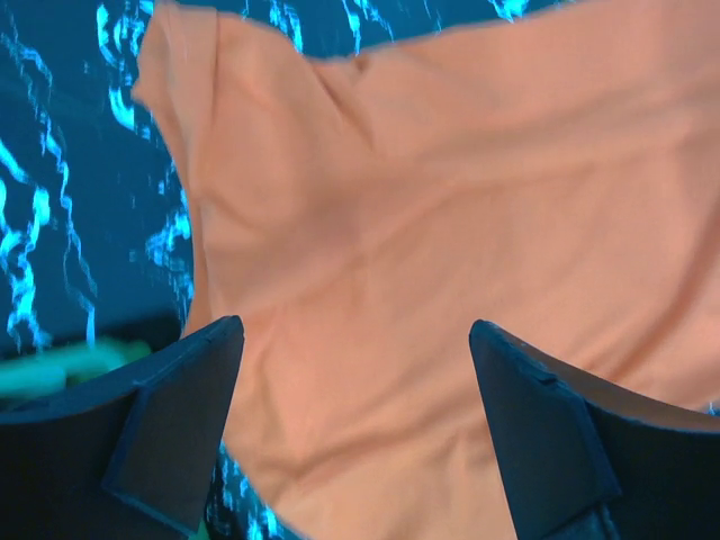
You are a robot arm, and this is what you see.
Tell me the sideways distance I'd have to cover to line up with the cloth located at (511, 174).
106mm to the right.

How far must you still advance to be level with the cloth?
170mm.

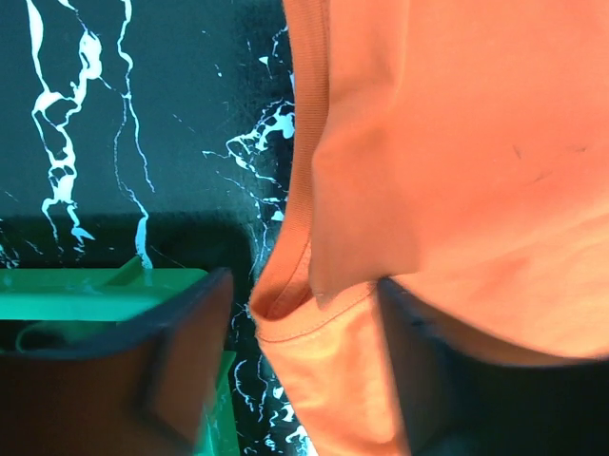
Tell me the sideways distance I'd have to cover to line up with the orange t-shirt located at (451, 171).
60mm to the right.

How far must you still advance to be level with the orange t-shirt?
32mm.

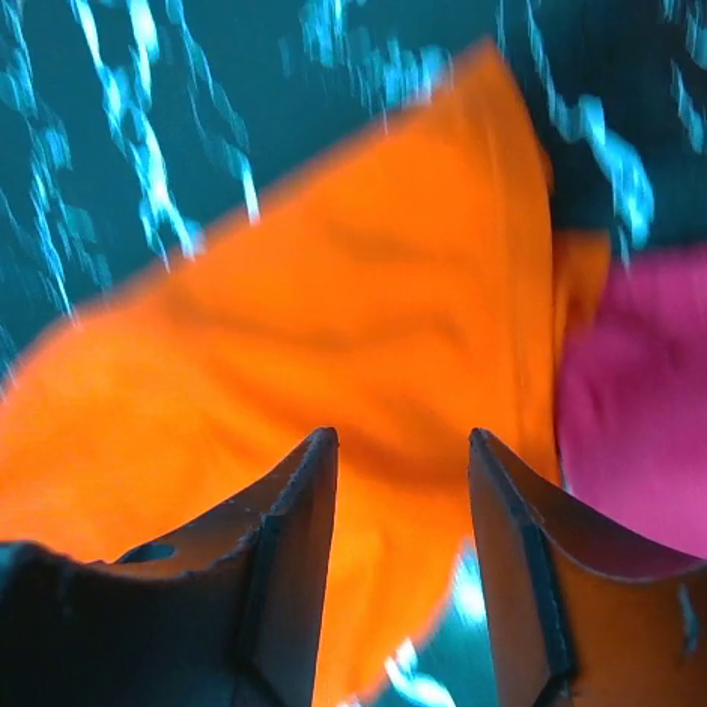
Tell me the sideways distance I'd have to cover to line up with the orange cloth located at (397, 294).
1mm to the left.

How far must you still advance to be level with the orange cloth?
82mm.

